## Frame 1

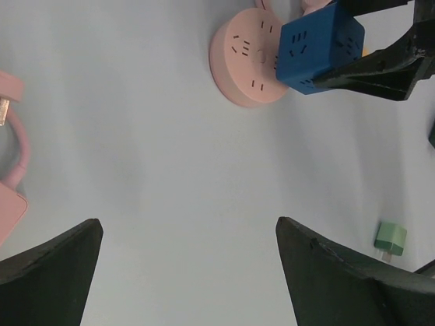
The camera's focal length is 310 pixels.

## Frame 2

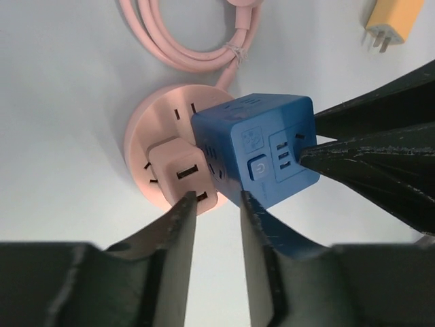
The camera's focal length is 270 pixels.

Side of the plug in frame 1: left.
